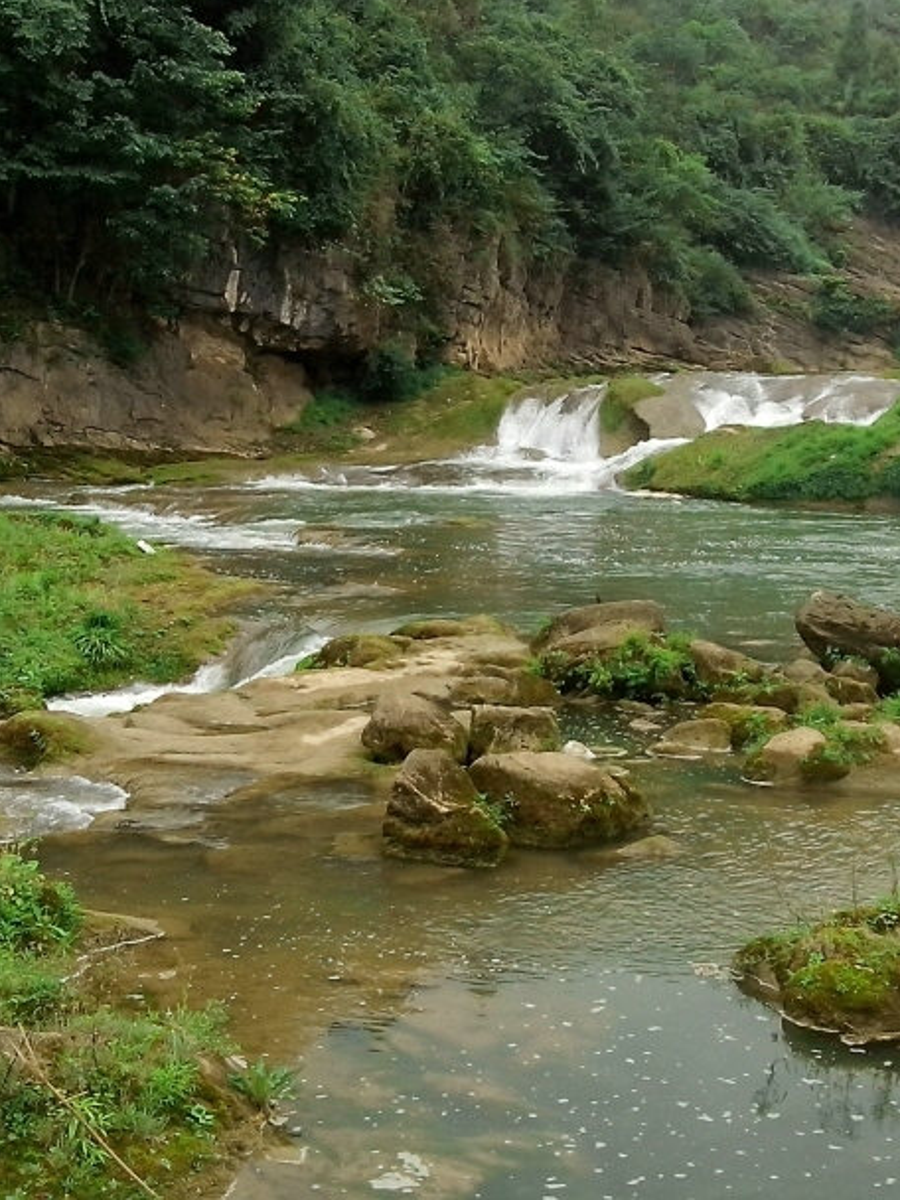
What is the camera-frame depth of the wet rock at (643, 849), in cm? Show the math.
Opposite edges: (613, 852), (681, 848)
Real span parallel to the image plane ≈ 37.9 cm
Apparent span = √((681 − 613)² + (852 − 848)²) = 68 px
Focal length ≈ 1480 px
Distance from the camera = focal length × real span ÷ apparent span = 1480 × 37.9 ÷ 68 = 824.9 cm
